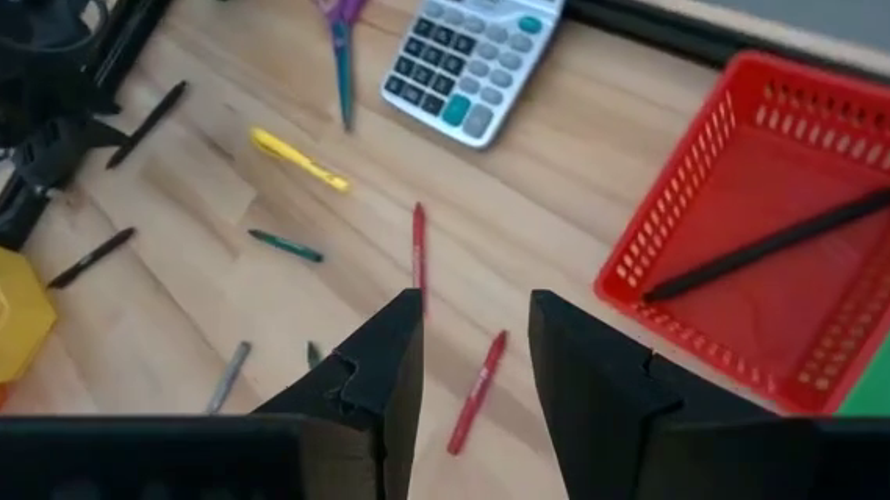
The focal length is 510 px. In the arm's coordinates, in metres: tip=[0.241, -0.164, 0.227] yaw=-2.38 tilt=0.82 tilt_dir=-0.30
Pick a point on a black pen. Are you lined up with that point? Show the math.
Black pen: at (782, 242)
Where the gripper would land if it went straight down: (631, 365)
Offset right in the picture ≈ 0.088 m
Offset up in the picture ≈ 0.062 m
Picture right, in the arm's axes = (cos(yaw), sin(yaw)) = (cos(-2.38), sin(-2.38)) = (-0.724, -0.690)
Picture up, in the arm's axes = (-sin(yaw), cos(yaw)) = (0.690, -0.724)
Move = offset right × picture right + offset up × picture up = 0.088 × (-0.724, -0.690) + 0.062 × (0.690, -0.724) = (-0.021, -0.106) m
Target = tip + move = (0.241, -0.164) + (-0.021, -0.106) = (0.220, -0.270) m
Length of the move = √((-0.021)² + (-0.106)²) = 0.108 m
Lined up (within 0.02 m)? 0.108 ≥ 0.02, so no
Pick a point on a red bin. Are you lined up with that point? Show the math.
Red bin: at (720, 305)
Where the gripper would land if it went straight down: (631, 365)
Offset right in the picture ≈ 0.052 m
Offset up in the picture ≈ 0.032 m
Picture right, in the arm's axes = (cos(yaw), sin(yaw)) = (cos(-2.38), sin(-2.38)) = (-0.724, -0.690)
Picture up, in the arm's axes = (-sin(yaw), cos(yaw)) = (0.690, -0.724)
Move = offset right × picture right + offset up × picture up = 0.052 × (-0.724, -0.690) + 0.032 × (0.690, -0.724) = (-0.016, -0.059) m
Target = tip + move = (0.241, -0.164) + (-0.016, -0.059) = (0.225, -0.223) m
Length of the move = √((-0.016)² + (-0.059)²) = 0.061 m
Lined up (within 0.02 m)? 0.061 ≥ 0.02, so no
